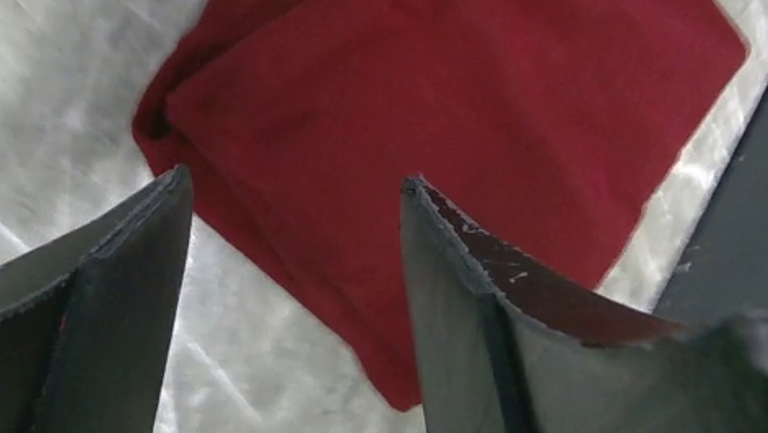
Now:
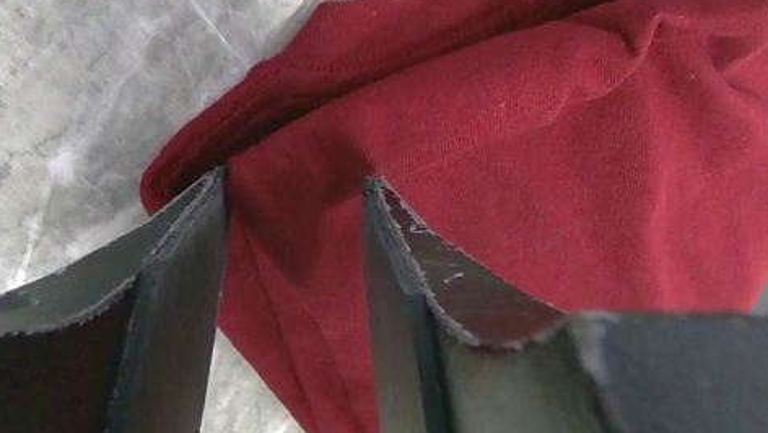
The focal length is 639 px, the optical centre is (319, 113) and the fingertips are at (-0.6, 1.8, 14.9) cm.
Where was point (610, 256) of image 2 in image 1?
[500, 123]
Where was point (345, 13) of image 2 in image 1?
out of view
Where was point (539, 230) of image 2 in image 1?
[425, 110]
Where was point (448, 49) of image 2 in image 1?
out of view
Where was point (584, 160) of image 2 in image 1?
[441, 51]
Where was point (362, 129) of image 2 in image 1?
[254, 56]
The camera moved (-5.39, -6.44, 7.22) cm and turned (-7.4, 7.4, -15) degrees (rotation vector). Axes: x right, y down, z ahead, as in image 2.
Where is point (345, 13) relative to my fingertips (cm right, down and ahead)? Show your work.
Same point in image 1: out of view, so can't triangulate
Estimated depth: about 16.5 cm
Right of the camera = (x - centre x) * depth / focal length = (345 - 319) * 16.5 / 639 = 0.7 cm
Down from the camera = (y - centre y) * depth / focal length = (13 - 113) * 16.5 / 639 = -2.6 cm
Offset = (right, down, depth) - fingertips = (0.7, -2.6, 16.5) - (-0.6, 1.8, 14.9) = (1.3, -4.4, 1.6) cm
Between the fingers? no
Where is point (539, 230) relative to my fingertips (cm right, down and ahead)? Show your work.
Same point in image 1: (425, 110)
Lens distortion: small
Without the rotation = (425, 110) rotated by (7.4, -7.4, 15) degrees = (351, 45)
Parallax in x = 351 - 539 = -188 px
Pixels from centre = 351 - 319 = 32 px
Depth = (focal length * move right - pixels from centre * move ahead) / parallax = (639 * (-5.39) - 32 * 7.22) / (-188) = (-3444.21 - 231.04) / (-188) = -3675.25 / (-188) = 19.5 cm
Right of the camera = (x - centre x) * depth / focal length = (539 - 319) * 19.5 / 639 = 6.7 cm
Down from the camera = (y - centre y) * depth / focal length = (230 - 113) * 19.5 / 639 = 3.6 cm
Offset = (right, down, depth) - fingertips = (6.7, 3.6, 19.5) - (-0.6, 1.8, 14.9) = (7.3, 1.8, 4.6) cm
Between the fingers? no
